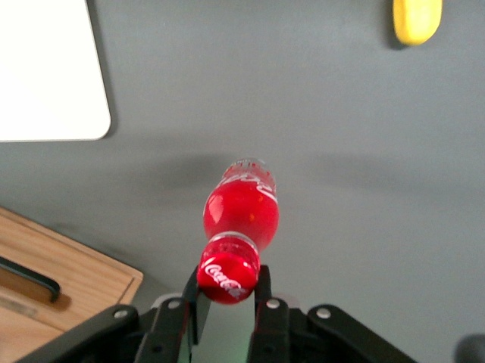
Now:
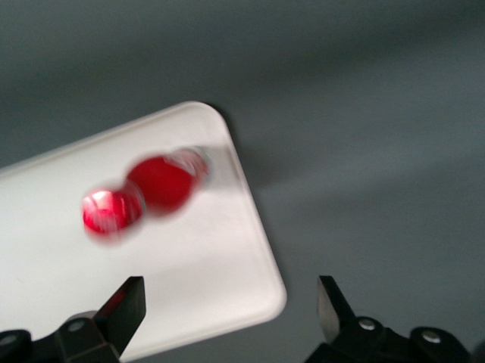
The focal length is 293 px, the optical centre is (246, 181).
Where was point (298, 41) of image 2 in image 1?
out of view
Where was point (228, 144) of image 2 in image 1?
out of view
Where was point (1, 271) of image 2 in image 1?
out of view
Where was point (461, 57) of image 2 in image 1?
out of view
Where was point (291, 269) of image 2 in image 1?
[120, 108]
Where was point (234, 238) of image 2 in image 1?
[79, 70]
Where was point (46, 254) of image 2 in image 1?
out of view
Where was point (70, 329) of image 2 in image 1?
on the gripper
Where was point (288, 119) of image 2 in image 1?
out of view
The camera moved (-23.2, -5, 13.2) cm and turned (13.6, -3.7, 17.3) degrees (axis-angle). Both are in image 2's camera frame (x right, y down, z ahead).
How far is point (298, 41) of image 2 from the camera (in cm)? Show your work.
Match in image 1: out of view, so can't triangulate
Depth by eye: about 30.2 cm
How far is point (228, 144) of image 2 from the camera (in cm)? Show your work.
Match in image 1: out of view, so can't triangulate
Depth by eye: about 32.0 cm
